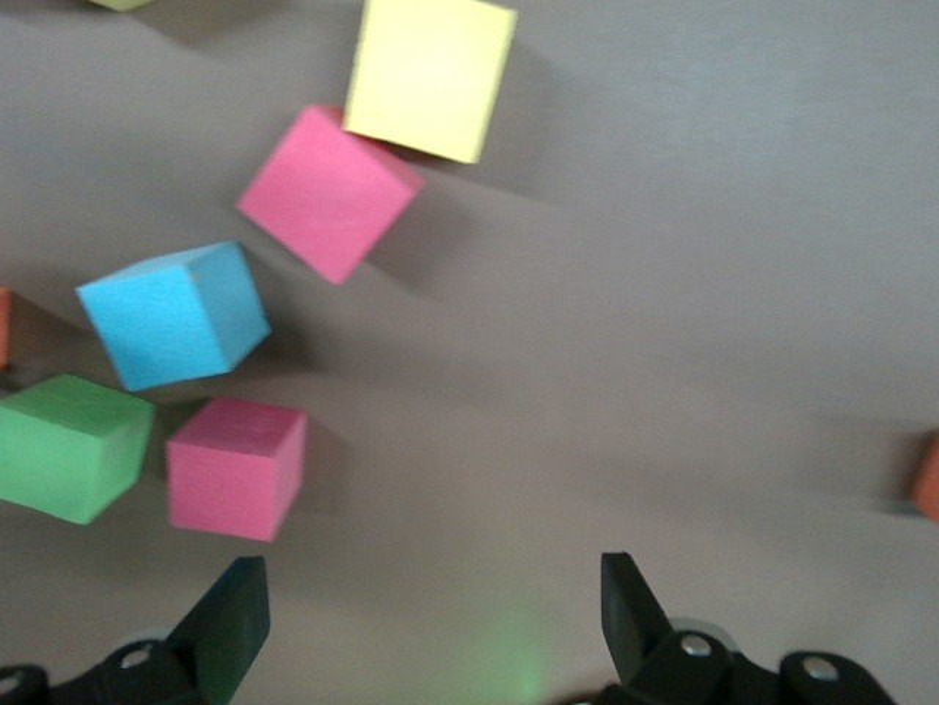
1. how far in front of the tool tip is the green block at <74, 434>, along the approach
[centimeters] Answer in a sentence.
Along the tool axis, the green block at <74, 434> sits beyond the tool tip by 15.0 cm.
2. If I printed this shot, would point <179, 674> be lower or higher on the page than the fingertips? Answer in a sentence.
Point <179, 674> is lower in the shot.
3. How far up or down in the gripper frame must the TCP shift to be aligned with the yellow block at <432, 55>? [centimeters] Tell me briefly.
It's 17.6 cm up.
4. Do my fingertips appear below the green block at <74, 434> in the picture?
Yes.
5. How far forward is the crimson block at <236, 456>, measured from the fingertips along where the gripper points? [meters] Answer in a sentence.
The along-axis distance from the fingertips to the crimson block at <236, 456> works out to 0.149 m.
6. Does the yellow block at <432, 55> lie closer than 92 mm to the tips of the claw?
No
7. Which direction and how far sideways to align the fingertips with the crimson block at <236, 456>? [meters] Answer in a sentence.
Laterally, the crimson block at <236, 456> lies away from the gripper tips by 0.118 m to the left.
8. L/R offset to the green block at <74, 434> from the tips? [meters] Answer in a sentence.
Measured left/right from the fingertips, the green block at <74, 434> sits 0.208 m to the left.
